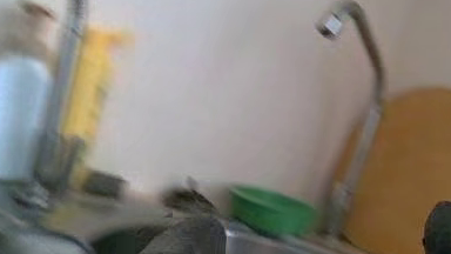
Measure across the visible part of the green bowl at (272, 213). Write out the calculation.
Actual span: about 13.0 cm
Edge pixels: (232, 200), (311, 226)
Span in the image = sqrt((311 - 232)^2 + (226 - 200)^2) = 83 px
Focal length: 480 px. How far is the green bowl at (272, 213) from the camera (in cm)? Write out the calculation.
Depth = focal length * actual span / span in the image = 480 * 13.0 / 83 = 75.2 cm
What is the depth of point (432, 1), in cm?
83.5
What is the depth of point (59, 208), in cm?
50.0
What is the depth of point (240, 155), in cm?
76.0
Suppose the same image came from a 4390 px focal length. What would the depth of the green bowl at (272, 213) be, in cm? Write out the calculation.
Depth = focal length * actual span / span in the image = 4390 * 13.0 / 83 = 687.6 cm
